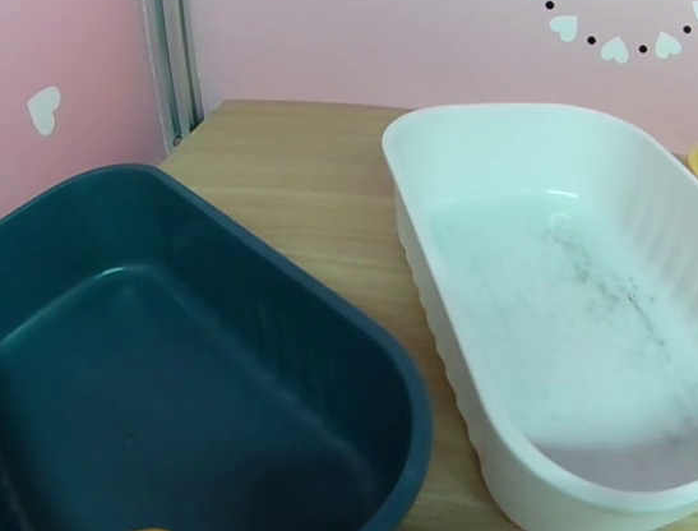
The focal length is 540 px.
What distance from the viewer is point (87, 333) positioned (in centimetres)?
25.9

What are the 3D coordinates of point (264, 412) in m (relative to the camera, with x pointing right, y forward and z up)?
(-0.036, 0.219, -0.061)

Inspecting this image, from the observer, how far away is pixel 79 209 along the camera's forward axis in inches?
10.35

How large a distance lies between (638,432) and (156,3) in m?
0.468

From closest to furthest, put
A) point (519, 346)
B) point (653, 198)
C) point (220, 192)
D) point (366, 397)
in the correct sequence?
point (366, 397), point (519, 346), point (653, 198), point (220, 192)

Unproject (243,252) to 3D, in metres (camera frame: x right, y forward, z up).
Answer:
(-0.042, 0.208, 0.006)

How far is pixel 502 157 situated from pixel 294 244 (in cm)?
13.8

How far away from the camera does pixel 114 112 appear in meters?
0.400

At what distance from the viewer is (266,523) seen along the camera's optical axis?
18.1cm

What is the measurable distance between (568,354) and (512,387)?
0.036 metres

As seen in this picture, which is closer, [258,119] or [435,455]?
[435,455]

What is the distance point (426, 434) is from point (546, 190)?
0.796 ft

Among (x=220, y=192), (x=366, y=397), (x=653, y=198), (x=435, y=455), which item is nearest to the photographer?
(x=366, y=397)

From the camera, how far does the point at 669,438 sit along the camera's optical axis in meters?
0.194

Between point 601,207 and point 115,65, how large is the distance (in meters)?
0.385

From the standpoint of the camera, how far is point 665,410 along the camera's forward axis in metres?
0.206

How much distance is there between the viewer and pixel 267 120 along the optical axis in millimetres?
443

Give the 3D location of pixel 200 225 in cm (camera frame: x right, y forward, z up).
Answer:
(-6.6, 23.0, 1.8)

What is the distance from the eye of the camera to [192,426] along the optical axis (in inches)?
8.51

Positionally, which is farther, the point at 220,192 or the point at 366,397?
the point at 220,192

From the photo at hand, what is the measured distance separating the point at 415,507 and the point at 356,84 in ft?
1.191

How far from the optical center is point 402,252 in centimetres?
30.1
